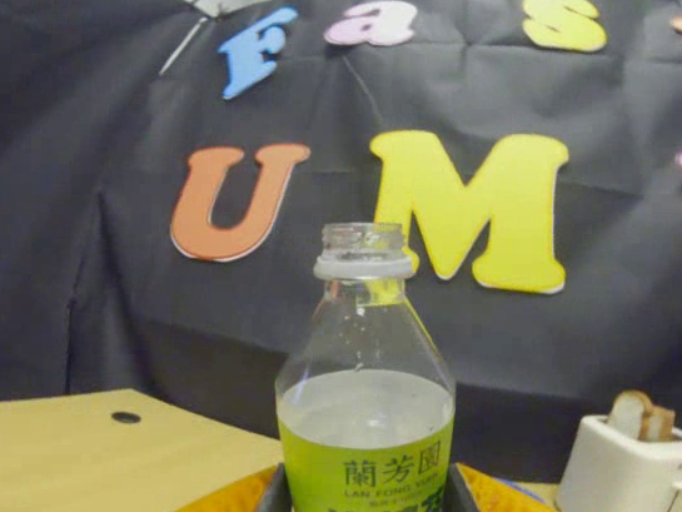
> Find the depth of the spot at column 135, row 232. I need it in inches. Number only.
39.3
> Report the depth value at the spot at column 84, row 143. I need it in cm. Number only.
104.0
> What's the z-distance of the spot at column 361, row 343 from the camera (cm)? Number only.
11.6
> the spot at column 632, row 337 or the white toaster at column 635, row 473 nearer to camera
white toaster at column 635, row 473
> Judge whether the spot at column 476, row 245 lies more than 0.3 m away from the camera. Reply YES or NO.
YES
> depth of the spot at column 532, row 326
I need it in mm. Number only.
550
